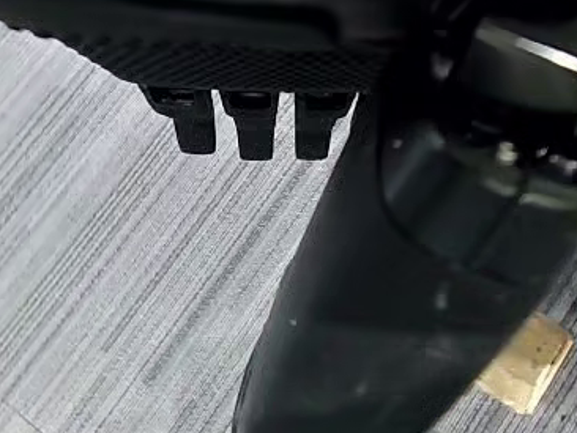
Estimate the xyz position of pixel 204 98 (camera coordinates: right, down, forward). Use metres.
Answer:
(-0.020, -0.028, 0.114)

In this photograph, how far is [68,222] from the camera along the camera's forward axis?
25.96 inches

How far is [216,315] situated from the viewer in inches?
23.88

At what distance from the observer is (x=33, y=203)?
67.2 cm

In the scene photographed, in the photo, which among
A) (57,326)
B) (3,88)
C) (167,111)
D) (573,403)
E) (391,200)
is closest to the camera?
(391,200)

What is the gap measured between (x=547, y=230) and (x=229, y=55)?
0.046 meters

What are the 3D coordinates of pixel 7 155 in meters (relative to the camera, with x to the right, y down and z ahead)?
(-0.404, -0.088, 0.697)

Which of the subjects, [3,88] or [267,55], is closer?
[267,55]

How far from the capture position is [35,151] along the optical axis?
69.3 centimetres

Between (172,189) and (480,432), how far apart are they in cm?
48.8

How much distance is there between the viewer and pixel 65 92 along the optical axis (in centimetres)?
71.3

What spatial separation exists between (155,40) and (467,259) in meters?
0.047

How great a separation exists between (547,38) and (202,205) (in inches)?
24.11

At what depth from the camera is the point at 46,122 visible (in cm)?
70.4

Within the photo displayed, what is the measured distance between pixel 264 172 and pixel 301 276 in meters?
0.578

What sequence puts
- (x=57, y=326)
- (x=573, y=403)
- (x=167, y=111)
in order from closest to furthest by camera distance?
(x=167, y=111)
(x=573, y=403)
(x=57, y=326)

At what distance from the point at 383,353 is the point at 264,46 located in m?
0.045

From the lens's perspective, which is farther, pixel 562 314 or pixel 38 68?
pixel 38 68

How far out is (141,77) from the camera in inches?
3.03

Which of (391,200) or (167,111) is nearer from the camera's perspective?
(391,200)

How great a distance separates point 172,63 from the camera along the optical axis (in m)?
0.071

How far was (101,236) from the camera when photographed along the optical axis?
2.130ft

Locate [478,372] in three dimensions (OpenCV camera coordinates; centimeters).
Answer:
(2.6, 2.2, 6.5)
